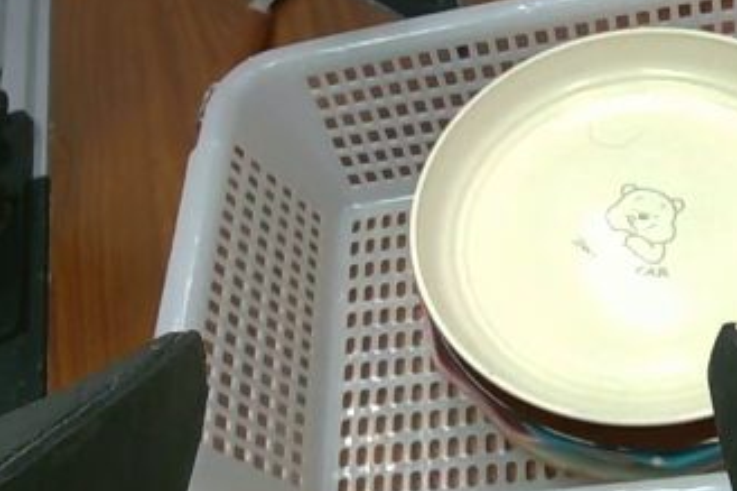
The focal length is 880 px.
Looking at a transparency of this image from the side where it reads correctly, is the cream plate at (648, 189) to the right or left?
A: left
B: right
B
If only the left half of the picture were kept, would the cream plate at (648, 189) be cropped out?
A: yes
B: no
A
